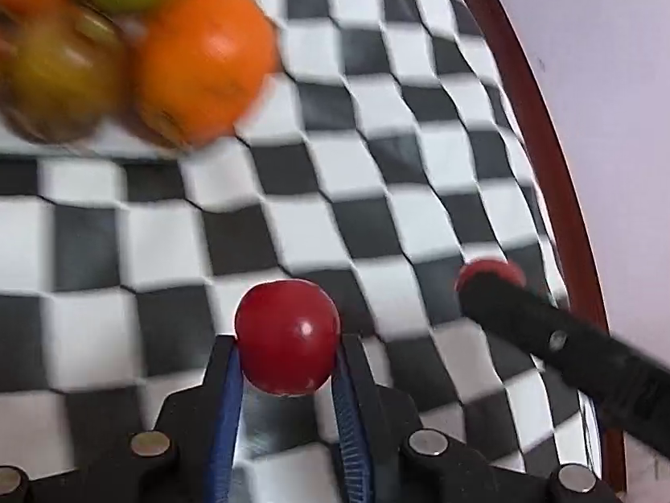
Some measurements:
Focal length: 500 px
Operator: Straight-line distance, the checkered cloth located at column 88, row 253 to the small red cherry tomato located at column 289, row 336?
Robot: Roughly 0.140 metres in a straight line.
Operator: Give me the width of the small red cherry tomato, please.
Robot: Roughly 0.025 metres.
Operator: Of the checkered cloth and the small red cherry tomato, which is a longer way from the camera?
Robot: The checkered cloth is the more distant one.
